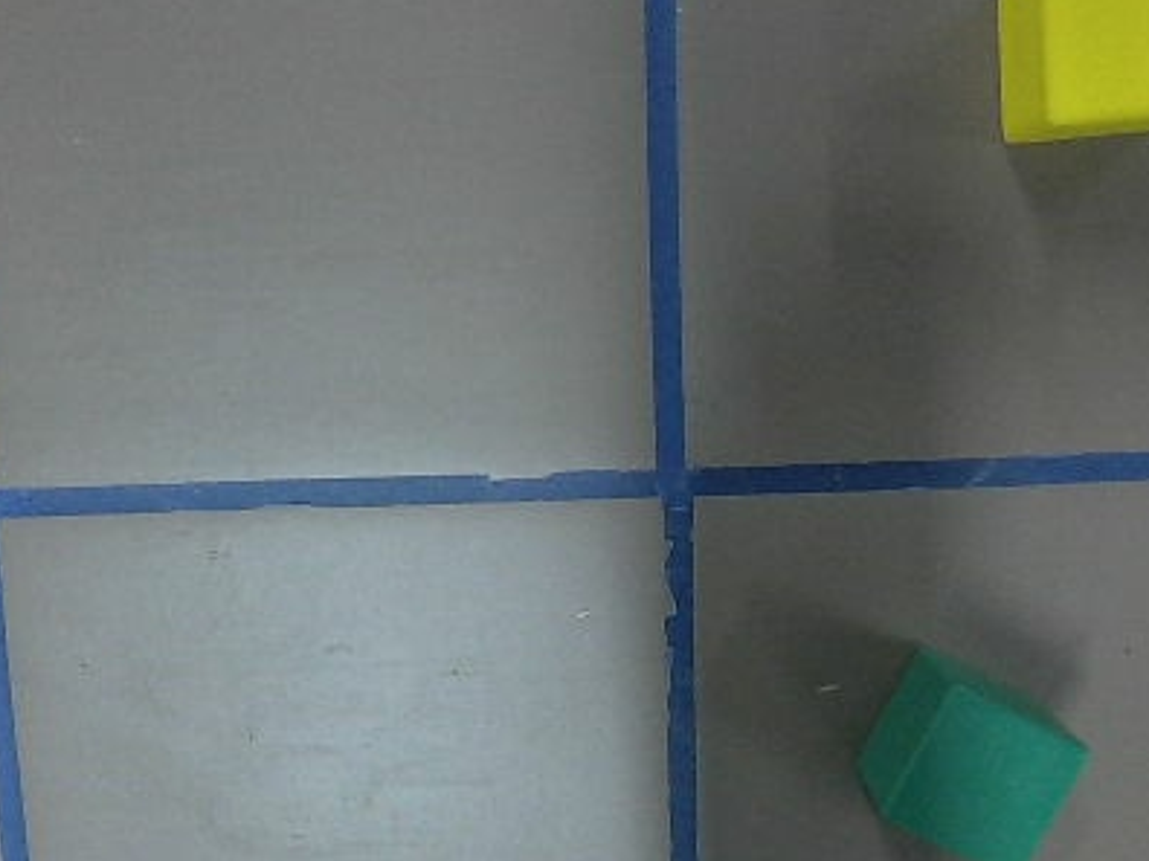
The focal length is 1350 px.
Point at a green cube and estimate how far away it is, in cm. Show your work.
Pixel: (967, 766)
Edges: (880, 717), (1058, 814)
Apparent size = sqrt((1058 - 880)^2 + (814 - 717)^2) = 203 px
Physical size: about 6.4 cm
Distance from the camera = focal length * physical size / apparent size = 1350 * 6.4 / 203 = 42.6 cm
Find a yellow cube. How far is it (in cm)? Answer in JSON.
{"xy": [1109, 42], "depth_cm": 38.3}
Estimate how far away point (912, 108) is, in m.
0.43
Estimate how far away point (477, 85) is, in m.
0.43
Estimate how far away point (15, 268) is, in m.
0.45
